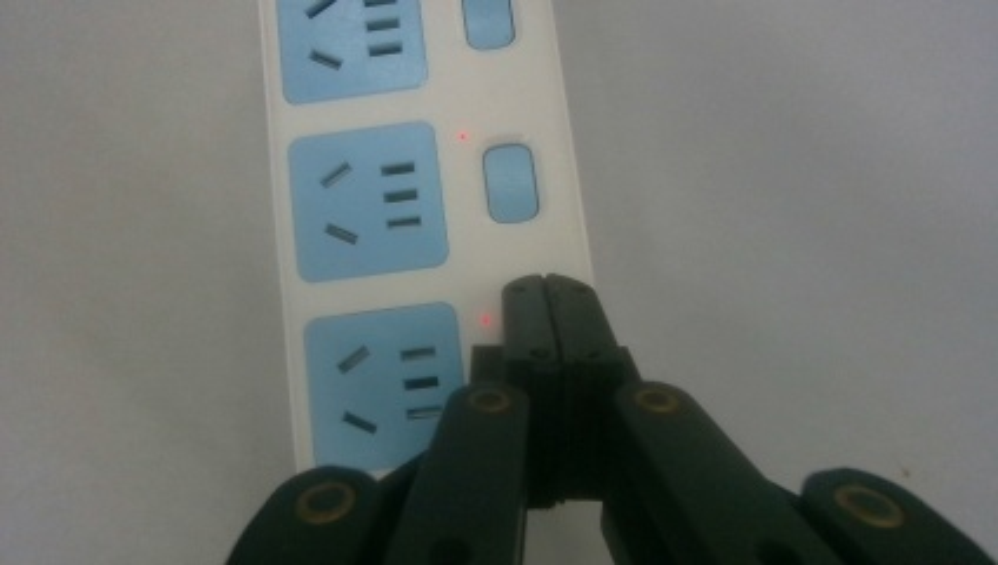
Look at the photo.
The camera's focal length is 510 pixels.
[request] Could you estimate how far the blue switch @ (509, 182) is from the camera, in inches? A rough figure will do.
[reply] 5
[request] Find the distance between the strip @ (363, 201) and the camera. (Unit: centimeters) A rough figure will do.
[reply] 12
